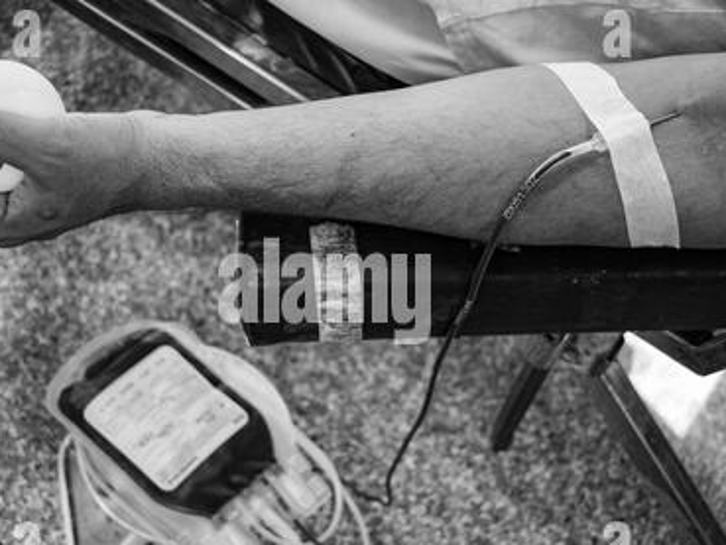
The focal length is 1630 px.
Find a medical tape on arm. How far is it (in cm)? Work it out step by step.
Location: (626, 154)
Edge pixels: (583, 63), (671, 246)
Span in the image = sqrt((671 - 583)**2 + (246 - 63)**2) = 203 px
True span ~ 10.0 cm
Depth = focal length * true span / span in the image = 1630 * 10.0 / 203 = 80.3 cm
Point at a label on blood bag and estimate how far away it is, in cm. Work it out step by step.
Location: (166, 418)
Edge pixels: (91, 402), (237, 431)
Span in the image = sqrt((237 - 91)**2 + (431 - 402)**2) = 149 px
True span ~ 9.7 cm
Depth = focal length * true span / span in the image = 1630 * 9.7 / 149 = 106.1 cm
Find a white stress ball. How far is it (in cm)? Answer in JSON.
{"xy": [0, 97], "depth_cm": 82.1}
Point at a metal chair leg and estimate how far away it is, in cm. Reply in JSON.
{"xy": [665, 471], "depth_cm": 110.3}
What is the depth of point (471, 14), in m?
0.856
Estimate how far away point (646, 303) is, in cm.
81.4
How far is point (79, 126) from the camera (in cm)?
78.8
